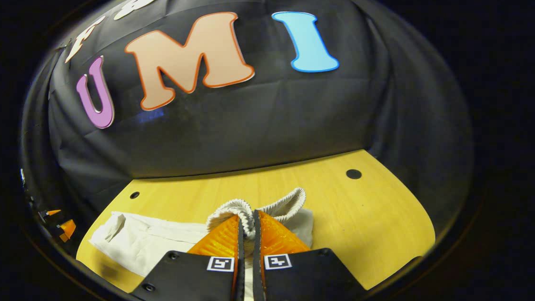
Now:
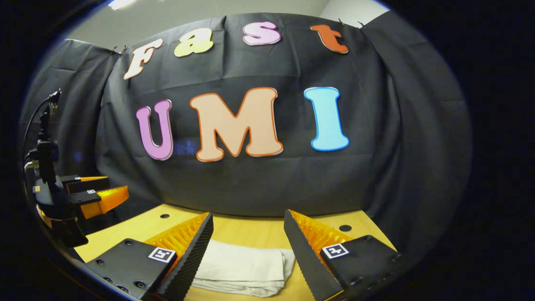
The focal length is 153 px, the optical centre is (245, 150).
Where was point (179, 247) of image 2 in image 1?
on the gripper
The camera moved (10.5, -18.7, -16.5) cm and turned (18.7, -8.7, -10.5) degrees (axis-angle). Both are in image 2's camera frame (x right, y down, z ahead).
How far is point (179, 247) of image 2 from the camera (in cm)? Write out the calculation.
Same point in image 1: it moves with the camera, so can't triangulate
Depth by eye ≈ 7.8 cm
